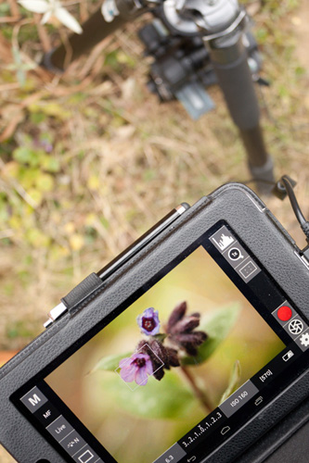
Estimate depth: the tripod leg at [244, 107]. I need it in inches.
29.6
Determine whether the surface at [106, 383] is positioned farther from the camera than the surface at [91, 163].
no
How far is the surface at [167, 392] from me, looking through this camera? I need it in inches.
23.4
What is the true 3D distance from the surface at [167, 392] to the tripod leg at [244, 107]? I need it in inches.
12.2
From the camera, how far is the surface at [50, 298]? I need it in inches.
36.9
For the log: distance between the surface at [91, 163] and the surface at [50, 298]? I need it in inches.
7.1
